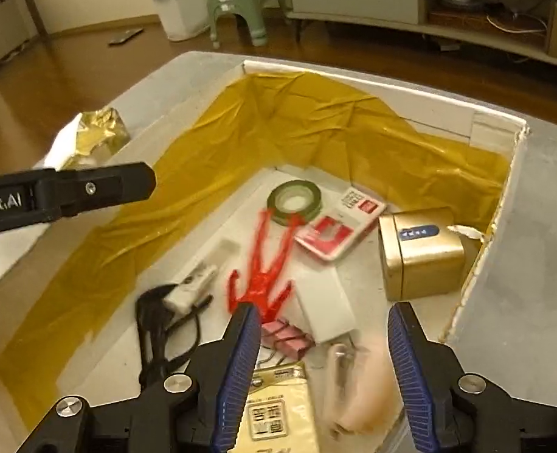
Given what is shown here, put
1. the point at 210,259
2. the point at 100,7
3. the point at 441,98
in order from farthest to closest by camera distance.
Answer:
the point at 100,7, the point at 210,259, the point at 441,98

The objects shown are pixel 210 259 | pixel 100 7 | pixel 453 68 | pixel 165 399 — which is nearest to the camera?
pixel 165 399

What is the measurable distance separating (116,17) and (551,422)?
3.759m

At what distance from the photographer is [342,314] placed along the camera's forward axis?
24.0cm

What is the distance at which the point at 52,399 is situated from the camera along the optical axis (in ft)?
0.772

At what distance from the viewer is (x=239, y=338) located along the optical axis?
0.099m

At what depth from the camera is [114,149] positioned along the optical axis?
1.376ft

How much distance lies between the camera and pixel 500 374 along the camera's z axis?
198 millimetres

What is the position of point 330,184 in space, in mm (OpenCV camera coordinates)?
(45, -37, 326)

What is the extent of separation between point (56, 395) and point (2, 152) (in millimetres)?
2266

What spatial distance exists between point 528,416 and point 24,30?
5896 millimetres

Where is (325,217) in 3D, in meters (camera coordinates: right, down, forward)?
(0.037, -0.008, 0.299)

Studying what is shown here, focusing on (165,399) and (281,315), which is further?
(281,315)

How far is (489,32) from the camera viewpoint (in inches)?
42.35

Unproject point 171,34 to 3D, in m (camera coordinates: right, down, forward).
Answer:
(-0.709, -1.198, 2.091)

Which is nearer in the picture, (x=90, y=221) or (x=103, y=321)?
(x=90, y=221)

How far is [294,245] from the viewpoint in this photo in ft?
0.979

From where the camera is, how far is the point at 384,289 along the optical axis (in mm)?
251

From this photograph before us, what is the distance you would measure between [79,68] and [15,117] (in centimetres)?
60.9

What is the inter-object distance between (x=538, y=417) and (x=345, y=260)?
0.731 ft

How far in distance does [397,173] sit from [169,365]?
21.5 centimetres

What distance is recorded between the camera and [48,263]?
210 mm
